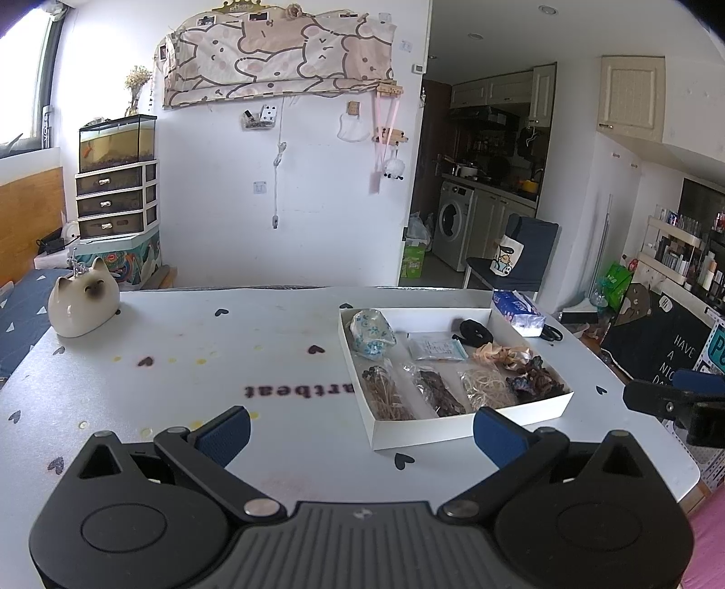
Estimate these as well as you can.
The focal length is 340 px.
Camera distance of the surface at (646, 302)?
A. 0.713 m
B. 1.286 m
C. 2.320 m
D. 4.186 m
B
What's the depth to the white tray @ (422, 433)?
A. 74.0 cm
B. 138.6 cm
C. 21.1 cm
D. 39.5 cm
D
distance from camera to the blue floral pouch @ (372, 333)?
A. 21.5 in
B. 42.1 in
A
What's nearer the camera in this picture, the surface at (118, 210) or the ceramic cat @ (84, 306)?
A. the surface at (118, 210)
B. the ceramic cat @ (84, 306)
B
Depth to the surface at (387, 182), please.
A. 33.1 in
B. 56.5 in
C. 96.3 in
B
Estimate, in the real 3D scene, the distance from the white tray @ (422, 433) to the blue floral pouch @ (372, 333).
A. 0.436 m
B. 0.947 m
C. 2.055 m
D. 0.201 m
D
